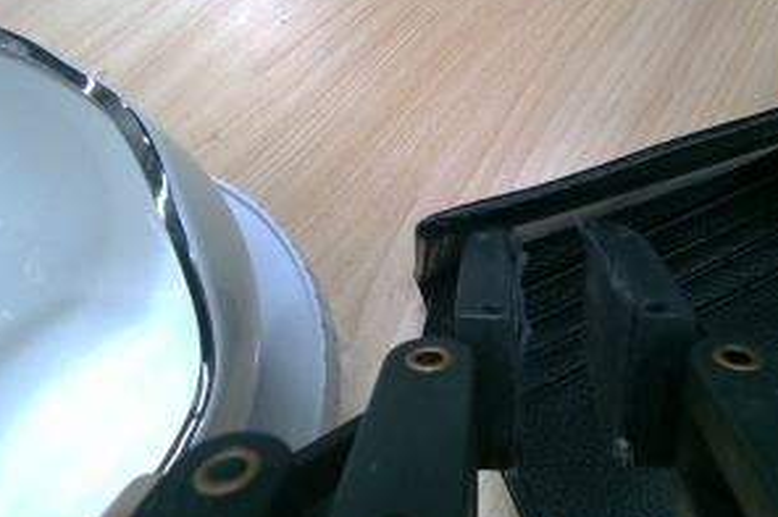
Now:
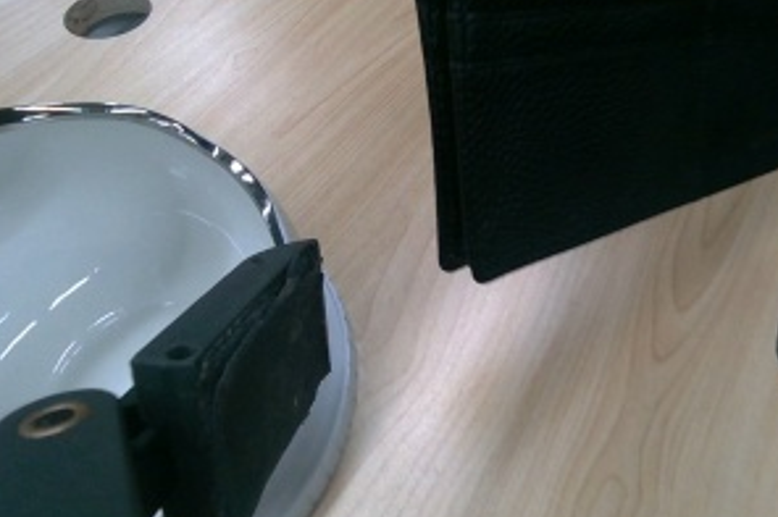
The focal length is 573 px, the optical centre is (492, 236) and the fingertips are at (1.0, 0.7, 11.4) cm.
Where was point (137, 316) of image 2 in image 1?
[43, 316]
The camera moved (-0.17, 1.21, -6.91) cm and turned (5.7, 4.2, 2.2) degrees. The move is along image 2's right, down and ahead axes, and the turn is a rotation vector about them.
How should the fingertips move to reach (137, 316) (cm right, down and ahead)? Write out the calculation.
Match in image 1: (43, 316)
Lens distortion: small
With the camera's turn undone = (43, 316) rotated by (-5.7, -4.2, -2.2) degrees = (-35, 402)
Parallax in x = -35 − 137 = -172 px
Pixels from centre = -35 − 492 = -527 px
Depth = (focal length × move right − pixels from centre × move ahead) / parallax = (573 × (-0.17) − (-527) × (-6.91)) / (-172) = (-97.41 − 3641.57) / (-172) = -3738.98 / (-172) = 21.7 cm
Right of the camera ≈ -13.6 cm
Down from the camera ≈ 3.0 cm
Offset = (right, down, depth) − fingertips = (-13.6, 3.0, 21.7) − (1.0, 0.7, 11.4) = (-14.6, 2.3, 10.3) cm
Between the fingers? no
